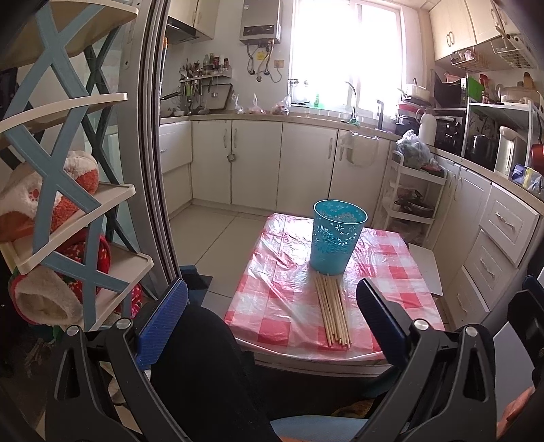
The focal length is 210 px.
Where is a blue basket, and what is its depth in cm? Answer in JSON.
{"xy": [342, 231], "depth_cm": 43.3}
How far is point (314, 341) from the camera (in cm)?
33.0
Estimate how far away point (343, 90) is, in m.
1.557
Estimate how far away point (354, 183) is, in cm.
135.1
